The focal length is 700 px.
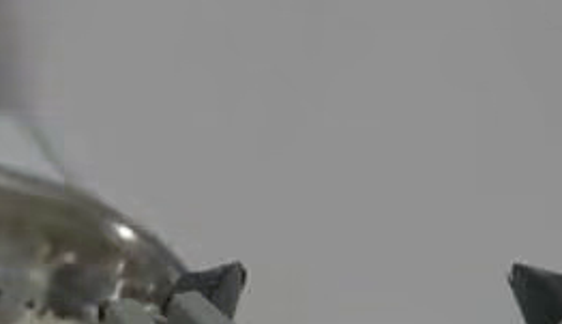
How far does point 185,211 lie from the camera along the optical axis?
0.701 meters

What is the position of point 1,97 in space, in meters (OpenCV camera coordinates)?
(-0.385, -0.091, 1.008)

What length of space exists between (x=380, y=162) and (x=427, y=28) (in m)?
0.103

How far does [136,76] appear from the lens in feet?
2.459

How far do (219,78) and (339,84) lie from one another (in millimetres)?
151

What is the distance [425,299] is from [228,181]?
0.230m

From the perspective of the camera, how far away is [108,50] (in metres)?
0.787

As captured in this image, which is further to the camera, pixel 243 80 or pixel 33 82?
pixel 33 82

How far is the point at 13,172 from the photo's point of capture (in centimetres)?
45.1

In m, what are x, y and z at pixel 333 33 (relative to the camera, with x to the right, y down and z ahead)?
(0.041, -0.098, 0.530)

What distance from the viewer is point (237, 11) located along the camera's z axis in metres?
0.617

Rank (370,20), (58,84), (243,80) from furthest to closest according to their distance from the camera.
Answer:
(58,84) → (243,80) → (370,20)

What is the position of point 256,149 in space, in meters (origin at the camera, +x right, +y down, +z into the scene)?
(-0.020, -0.012, 0.614)

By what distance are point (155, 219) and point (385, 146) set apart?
32.0cm

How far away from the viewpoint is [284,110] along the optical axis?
58.2cm

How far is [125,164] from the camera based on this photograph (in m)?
0.778

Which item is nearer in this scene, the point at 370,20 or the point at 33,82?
the point at 370,20

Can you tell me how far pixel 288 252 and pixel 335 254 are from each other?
0.054 meters

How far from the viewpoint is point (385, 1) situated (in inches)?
19.18

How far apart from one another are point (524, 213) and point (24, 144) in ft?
2.181

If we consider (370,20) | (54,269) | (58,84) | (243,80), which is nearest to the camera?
(54,269)

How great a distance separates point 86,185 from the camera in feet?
2.776
